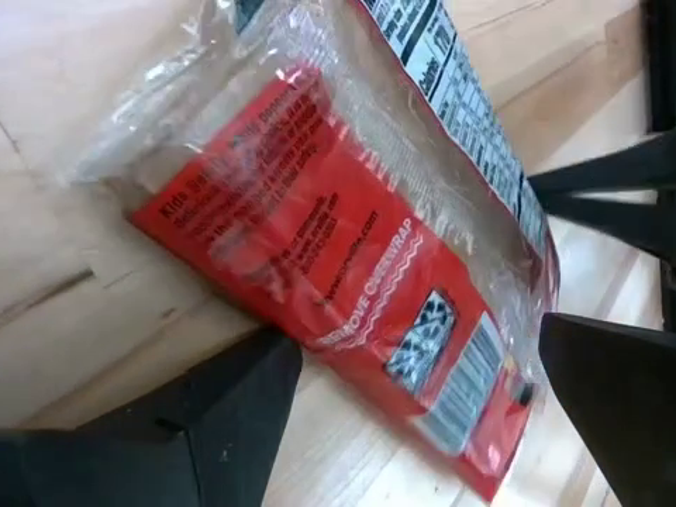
Give the depth of point 369,233 relative to the camera. Answer in cm. Looking through the camera, point 369,233 is about 10.3 cm away.
the depth at point 157,400, in cm? The distance between the lens and point 157,400 is 7.1 cm.
What's the length of the vector from point 89,85 to point 158,48, in cm? Point 89,85 and point 158,48 are 1.4 cm apart.
How much distance separates the camera from point 303,371, in cm? The z-distance from the camera to point 303,371 is 11.4 cm.
Depth estimate for point 89,85, please. Answer in cm. In camera coordinates, point 89,85 has a depth of 8.0 cm.
How far away from the viewer does point 158,48 sit, in cm? Measured from the camera, point 158,48 is 8.5 cm away.
In terms of distance to the camera, which is greater: point 392,224 or point 64,159? Of point 392,224 and point 64,159, the one farther from the camera is point 392,224.
